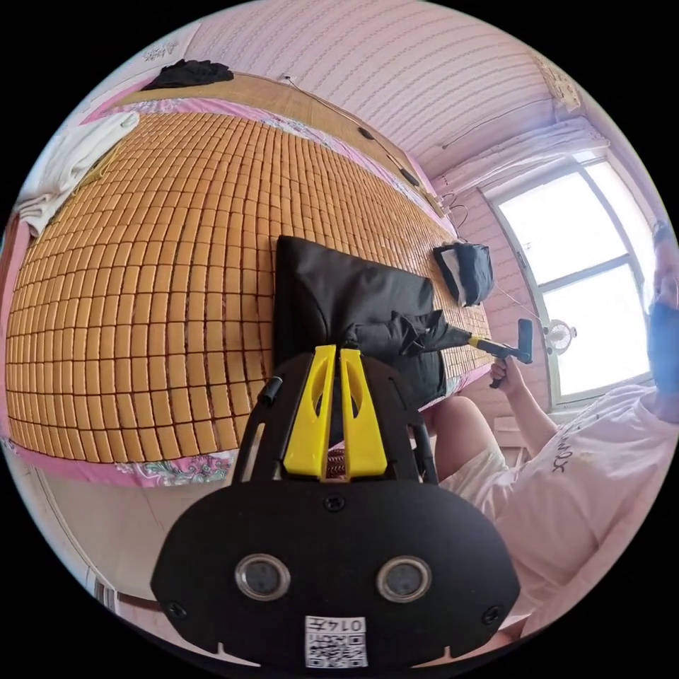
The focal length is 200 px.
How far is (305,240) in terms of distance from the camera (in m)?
0.366

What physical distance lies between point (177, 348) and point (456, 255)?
1.064 metres

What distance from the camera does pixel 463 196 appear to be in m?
1.740

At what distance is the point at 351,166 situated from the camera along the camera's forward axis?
0.631 m

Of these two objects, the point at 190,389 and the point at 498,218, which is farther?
the point at 498,218

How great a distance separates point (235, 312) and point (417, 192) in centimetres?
150.2

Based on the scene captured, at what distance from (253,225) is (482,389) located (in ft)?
7.840

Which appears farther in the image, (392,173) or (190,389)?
(392,173)

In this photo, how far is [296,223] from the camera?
39.3 cm

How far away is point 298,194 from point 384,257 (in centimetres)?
31.2

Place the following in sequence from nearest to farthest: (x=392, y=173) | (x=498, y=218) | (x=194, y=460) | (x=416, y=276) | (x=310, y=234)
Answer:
(x=194, y=460)
(x=310, y=234)
(x=416, y=276)
(x=392, y=173)
(x=498, y=218)

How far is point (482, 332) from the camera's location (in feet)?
3.600

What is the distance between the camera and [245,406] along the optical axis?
25.5 cm

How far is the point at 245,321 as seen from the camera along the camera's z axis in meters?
0.285

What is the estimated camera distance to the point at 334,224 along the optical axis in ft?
1.544

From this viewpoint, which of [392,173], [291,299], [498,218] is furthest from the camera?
[498,218]

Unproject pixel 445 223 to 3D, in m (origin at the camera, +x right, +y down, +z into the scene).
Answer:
(0.839, -0.983, 1.287)

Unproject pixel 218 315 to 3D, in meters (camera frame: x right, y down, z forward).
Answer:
(-0.182, -0.045, 0.259)

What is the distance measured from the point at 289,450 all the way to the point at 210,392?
231 mm

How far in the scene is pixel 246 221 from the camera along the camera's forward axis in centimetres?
31.6

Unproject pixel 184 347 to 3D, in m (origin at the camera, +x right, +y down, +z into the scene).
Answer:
(-0.214, 0.003, 0.221)

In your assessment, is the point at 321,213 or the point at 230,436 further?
the point at 321,213

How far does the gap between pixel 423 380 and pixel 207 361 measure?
1.680 feet
